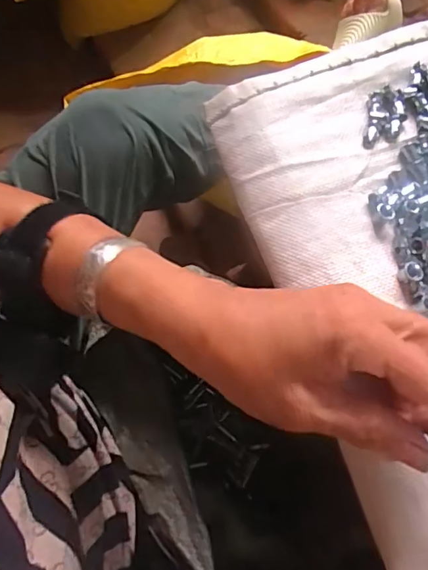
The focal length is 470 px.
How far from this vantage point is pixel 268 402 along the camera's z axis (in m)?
0.229

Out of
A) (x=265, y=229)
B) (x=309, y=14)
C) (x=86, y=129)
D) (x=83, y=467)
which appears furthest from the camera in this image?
(x=309, y=14)

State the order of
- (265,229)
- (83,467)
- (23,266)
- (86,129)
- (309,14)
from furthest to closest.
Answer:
(309,14) > (86,129) > (83,467) > (265,229) > (23,266)

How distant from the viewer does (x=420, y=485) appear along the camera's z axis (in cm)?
26.5

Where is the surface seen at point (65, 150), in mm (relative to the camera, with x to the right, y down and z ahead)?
(-138, -127, 431)

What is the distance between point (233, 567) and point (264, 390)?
0.982ft

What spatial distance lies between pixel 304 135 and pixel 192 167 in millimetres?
207

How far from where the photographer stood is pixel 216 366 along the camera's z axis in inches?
9.14

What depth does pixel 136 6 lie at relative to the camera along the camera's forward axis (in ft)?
2.859

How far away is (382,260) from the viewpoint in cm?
29.4

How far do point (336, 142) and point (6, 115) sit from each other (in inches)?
44.61

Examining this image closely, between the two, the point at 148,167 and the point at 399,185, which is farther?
the point at 148,167

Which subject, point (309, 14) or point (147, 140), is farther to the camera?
point (309, 14)

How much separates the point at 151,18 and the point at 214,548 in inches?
35.92

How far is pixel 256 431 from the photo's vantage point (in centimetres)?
64.4

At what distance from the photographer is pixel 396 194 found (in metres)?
0.300

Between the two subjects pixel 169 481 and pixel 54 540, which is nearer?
pixel 54 540

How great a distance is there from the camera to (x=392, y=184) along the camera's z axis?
30.4 centimetres

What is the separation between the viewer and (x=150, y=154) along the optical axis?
1.480ft

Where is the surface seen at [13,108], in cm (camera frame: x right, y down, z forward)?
(-52.0, -46.3, 118.2)

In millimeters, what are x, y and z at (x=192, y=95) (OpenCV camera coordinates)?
(-25, -213, 498)

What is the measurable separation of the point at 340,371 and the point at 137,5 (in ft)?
2.990

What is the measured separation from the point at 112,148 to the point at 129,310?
23.6 centimetres
